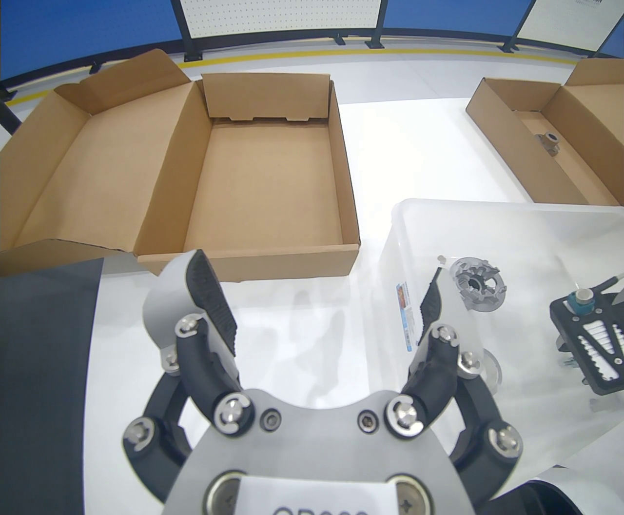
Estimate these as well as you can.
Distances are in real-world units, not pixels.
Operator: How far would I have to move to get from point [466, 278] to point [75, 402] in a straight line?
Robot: Approx. 0.426 m.
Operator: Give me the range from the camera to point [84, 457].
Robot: Approx. 0.202 m.
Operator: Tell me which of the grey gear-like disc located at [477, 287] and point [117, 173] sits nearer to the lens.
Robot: The grey gear-like disc located at [477, 287].
